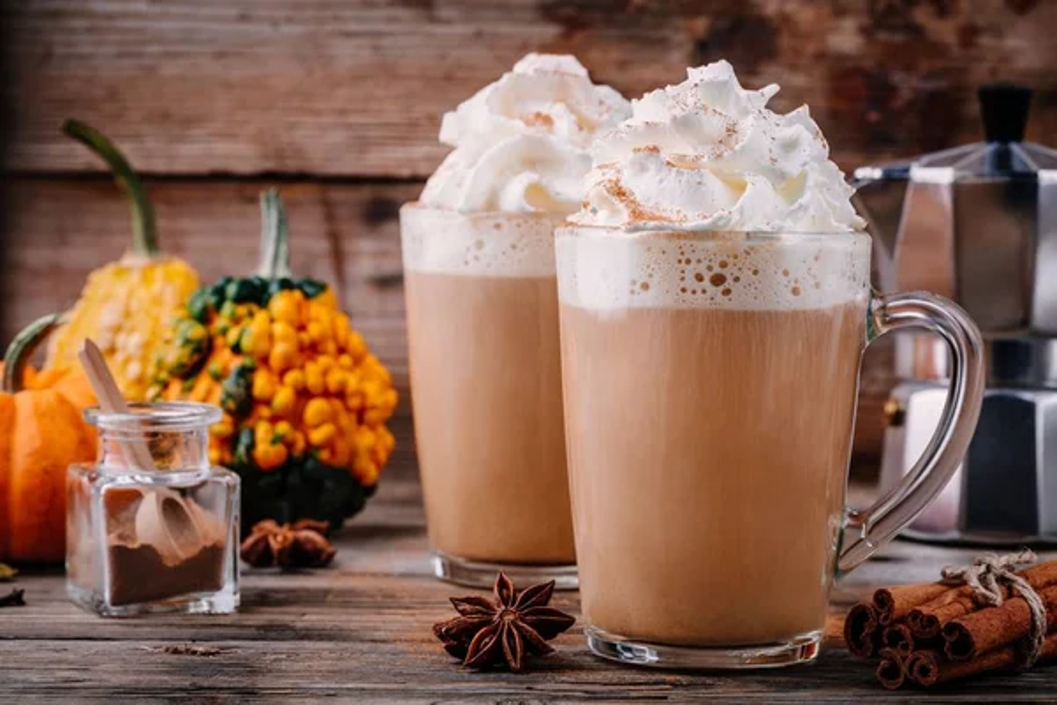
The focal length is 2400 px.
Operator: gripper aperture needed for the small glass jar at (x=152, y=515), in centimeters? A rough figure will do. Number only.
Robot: 5
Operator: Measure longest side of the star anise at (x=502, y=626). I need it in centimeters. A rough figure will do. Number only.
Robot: 4
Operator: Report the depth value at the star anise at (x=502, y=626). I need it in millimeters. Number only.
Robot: 626
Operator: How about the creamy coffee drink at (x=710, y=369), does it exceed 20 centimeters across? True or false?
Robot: false
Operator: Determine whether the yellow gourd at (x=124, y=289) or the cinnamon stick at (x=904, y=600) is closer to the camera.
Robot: cinnamon stick
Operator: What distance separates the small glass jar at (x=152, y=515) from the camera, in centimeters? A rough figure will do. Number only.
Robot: 68
